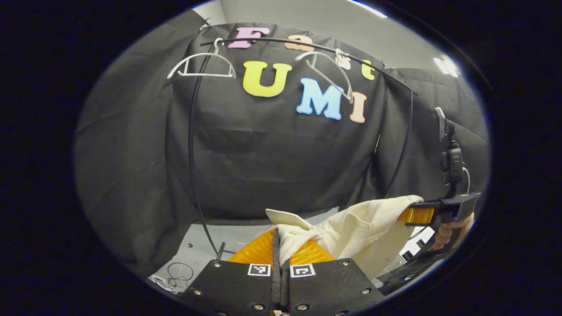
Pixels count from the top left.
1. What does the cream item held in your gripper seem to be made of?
Fabric
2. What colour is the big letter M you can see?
Light blue
3. what depth is the spot near (206, 245) at
Use a full sentence.
The image puts the spot near (206, 245) at a depth of 871 mm.
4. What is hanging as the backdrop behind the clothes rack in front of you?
A dark cloth curtain
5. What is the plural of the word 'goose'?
Geese
